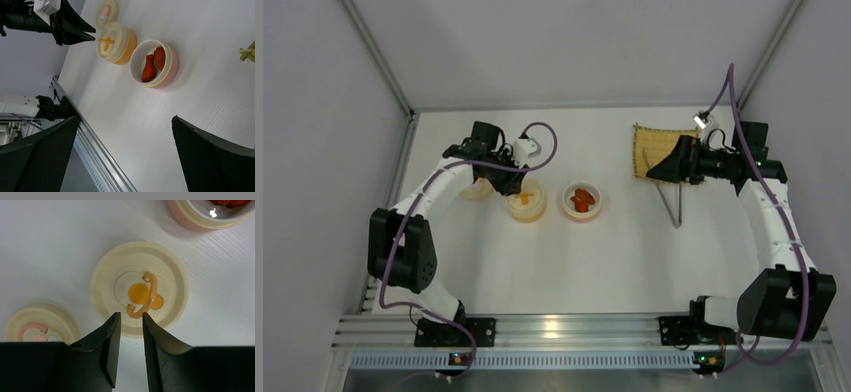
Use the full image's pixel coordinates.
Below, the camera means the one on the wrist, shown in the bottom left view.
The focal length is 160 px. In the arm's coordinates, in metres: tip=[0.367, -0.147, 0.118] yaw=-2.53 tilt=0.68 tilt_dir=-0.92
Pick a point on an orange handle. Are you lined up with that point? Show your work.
Orange handle: at (153, 290)
Spot straight below the gripper: (131, 306)
Offset right in the image ≈ 0.025 m
Offset up in the image ≈ 0.019 m
Image right, in the arm's axes = (cos(yaw), sin(yaw)) = (cos(-2.53), sin(-2.53)) = (-0.819, -0.574)
Image up, in the arm's axes = (-sin(yaw), cos(yaw)) = (0.574, -0.819)
Move = offset right · image right + offset up · image up = 0.025 · (-0.819, -0.574) + 0.019 · (0.574, -0.819) = (-0.010, -0.030) m
New position = tip + move = (0.367, -0.147) + (-0.010, -0.030) = (0.357, -0.177) m
Distance to move = √((-0.010)² + (-0.030)²) = 0.032 m
Lined up (within 0.02 m)? 0.032 ≥ 0.02, so no
